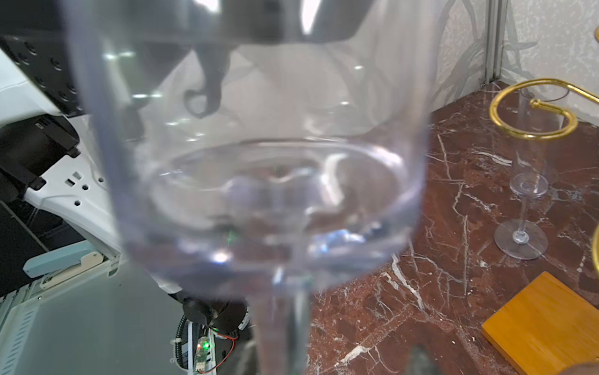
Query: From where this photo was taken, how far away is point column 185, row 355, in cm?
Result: Maybe 53.5 centimetres.
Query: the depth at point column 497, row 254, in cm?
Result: It's about 46.4 centimetres away.
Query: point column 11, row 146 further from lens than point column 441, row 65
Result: Nope.
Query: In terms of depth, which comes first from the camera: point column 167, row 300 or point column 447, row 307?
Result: Point column 447, row 307 is closer to the camera.
